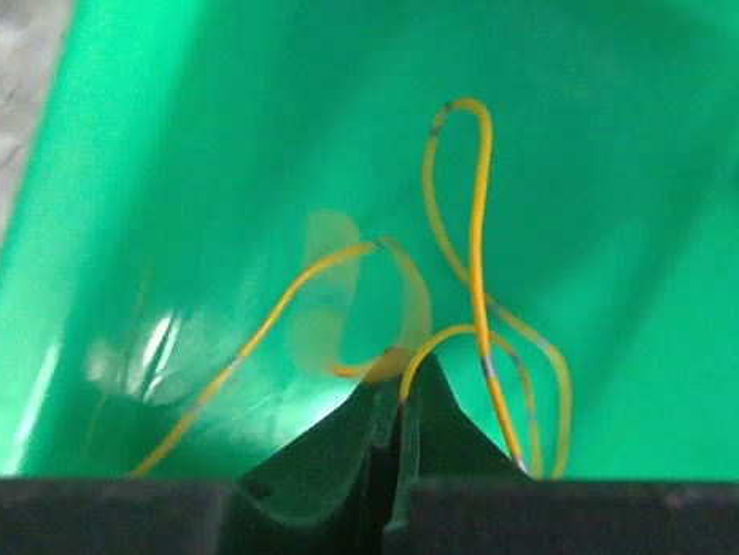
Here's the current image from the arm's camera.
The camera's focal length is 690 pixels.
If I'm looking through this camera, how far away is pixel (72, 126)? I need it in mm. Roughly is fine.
Approximately 70 mm

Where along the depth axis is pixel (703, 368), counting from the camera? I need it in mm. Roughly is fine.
Approximately 130 mm

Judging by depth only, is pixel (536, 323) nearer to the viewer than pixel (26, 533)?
No

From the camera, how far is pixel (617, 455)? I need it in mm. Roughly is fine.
Approximately 148 mm

